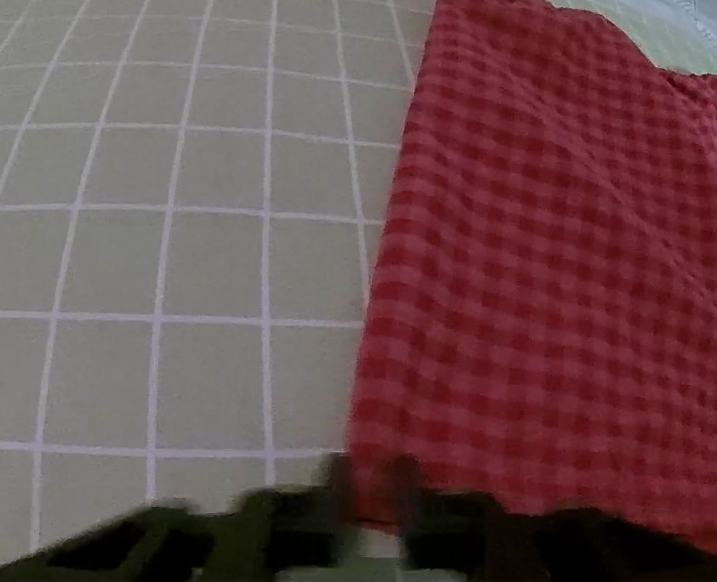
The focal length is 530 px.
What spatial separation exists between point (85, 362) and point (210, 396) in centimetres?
4.7

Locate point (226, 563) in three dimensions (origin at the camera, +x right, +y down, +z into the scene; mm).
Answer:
(-20, 40, 69)

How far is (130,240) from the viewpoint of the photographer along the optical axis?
19.2 cm

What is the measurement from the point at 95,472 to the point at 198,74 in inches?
7.66

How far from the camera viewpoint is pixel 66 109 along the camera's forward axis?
21.5cm

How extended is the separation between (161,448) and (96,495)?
2.8 cm

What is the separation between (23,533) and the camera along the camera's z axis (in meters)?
0.130

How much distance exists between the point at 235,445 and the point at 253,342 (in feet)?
0.126

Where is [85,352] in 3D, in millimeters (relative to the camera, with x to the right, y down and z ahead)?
(-97, 21, 168)

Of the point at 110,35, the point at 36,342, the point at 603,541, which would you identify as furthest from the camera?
the point at 110,35

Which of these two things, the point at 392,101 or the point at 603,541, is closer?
the point at 603,541

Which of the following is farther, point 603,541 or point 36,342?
point 36,342

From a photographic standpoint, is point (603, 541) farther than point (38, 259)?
No

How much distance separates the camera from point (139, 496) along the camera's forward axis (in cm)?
15.0

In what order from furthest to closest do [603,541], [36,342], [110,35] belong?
[110,35] → [36,342] → [603,541]

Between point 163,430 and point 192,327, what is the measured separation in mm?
39

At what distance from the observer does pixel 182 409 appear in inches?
6.67

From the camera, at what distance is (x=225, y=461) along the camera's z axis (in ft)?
0.540

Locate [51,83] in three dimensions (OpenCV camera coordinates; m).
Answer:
(-0.157, -0.108, 0.221)

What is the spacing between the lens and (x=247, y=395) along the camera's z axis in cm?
17.9

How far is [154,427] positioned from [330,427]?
0.201 ft

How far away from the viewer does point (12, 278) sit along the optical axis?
0.170m

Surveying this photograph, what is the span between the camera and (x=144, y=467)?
156 millimetres
